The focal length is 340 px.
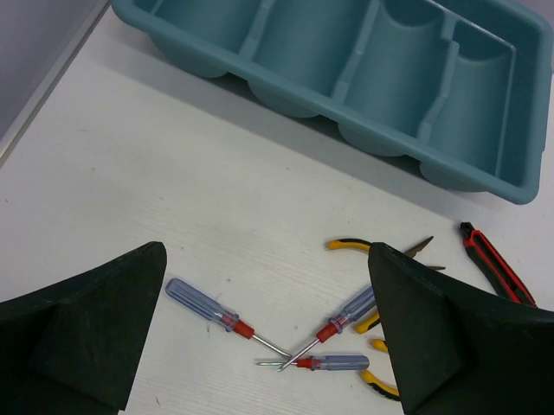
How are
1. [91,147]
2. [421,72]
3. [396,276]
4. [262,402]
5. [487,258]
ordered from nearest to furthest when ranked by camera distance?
[396,276] < [262,402] < [91,147] < [487,258] < [421,72]

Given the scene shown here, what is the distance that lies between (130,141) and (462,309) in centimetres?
38.6

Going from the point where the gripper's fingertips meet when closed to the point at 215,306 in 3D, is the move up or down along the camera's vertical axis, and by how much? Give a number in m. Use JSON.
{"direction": "down", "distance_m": 0.082}

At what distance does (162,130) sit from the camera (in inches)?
15.50

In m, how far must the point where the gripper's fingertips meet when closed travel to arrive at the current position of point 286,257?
0.245

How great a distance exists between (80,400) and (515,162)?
0.489 metres

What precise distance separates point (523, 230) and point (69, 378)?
572 millimetres

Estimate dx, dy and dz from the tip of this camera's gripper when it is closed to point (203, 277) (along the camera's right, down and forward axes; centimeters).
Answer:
(-7.6, 5.4, 21.5)

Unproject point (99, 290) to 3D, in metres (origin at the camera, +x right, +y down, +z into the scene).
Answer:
(-0.052, 0.023, 0.096)

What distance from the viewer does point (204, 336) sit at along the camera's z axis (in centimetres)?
35.0

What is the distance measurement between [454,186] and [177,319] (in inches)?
14.97

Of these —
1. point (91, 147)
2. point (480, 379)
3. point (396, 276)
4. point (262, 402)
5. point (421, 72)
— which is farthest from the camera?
point (421, 72)

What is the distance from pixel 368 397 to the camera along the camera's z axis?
1.226 feet

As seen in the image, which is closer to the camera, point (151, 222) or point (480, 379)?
point (480, 379)

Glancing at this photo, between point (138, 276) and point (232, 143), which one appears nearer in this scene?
point (138, 276)

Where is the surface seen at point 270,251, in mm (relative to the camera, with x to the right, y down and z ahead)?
(-10, 45, 389)

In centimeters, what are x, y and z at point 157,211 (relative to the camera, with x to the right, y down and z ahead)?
(-13.3, -0.1, 37.0)

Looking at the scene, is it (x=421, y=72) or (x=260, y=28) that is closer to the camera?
(x=260, y=28)

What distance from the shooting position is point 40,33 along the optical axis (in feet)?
1.230

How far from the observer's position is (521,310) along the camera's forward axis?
0.072 m

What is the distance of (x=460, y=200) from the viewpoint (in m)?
0.471

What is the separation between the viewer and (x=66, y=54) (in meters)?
0.396

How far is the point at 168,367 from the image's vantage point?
1.101 feet

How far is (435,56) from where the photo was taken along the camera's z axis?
0.458 metres

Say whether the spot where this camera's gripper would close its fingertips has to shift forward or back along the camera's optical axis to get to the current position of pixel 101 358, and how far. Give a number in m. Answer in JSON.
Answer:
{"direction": "back", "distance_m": 0.052}

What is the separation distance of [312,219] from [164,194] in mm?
175

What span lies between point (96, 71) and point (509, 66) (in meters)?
0.566
